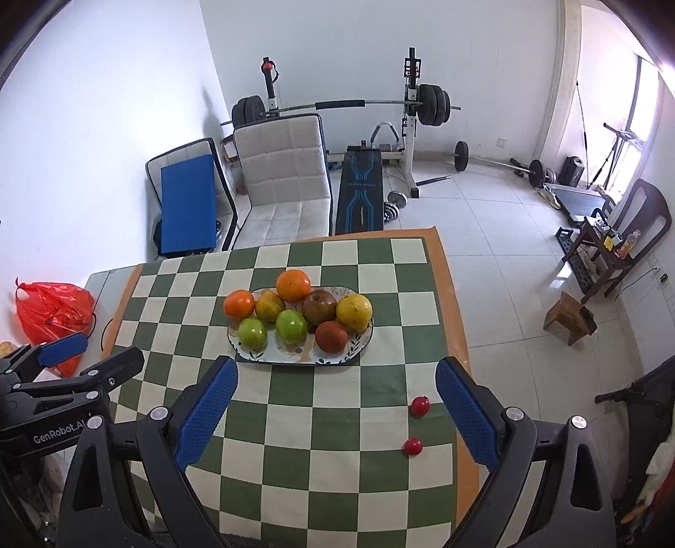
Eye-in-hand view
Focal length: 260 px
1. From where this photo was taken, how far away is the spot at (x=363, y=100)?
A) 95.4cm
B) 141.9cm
B
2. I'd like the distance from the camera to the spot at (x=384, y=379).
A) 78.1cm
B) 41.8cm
B
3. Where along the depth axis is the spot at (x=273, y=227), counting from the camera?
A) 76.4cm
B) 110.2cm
B
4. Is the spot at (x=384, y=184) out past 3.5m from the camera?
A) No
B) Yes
A
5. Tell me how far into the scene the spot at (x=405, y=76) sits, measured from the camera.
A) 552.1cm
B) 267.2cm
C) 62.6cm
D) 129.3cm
D
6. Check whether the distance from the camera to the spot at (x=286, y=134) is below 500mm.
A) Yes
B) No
B
